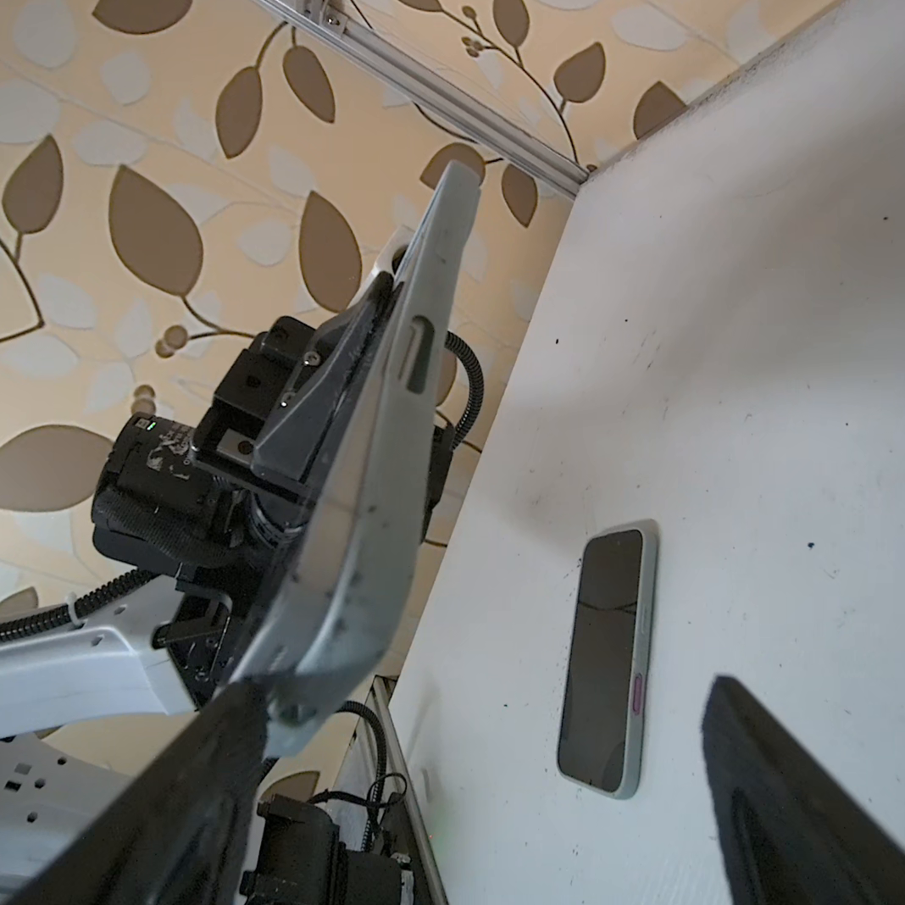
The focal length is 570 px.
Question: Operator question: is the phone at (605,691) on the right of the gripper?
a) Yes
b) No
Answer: a) Yes

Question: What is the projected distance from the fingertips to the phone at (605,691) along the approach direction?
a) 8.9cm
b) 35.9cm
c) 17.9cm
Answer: c) 17.9cm

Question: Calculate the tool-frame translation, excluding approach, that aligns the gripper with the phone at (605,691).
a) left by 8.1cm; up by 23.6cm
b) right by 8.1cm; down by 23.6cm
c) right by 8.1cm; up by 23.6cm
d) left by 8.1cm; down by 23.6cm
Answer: b) right by 8.1cm; down by 23.6cm

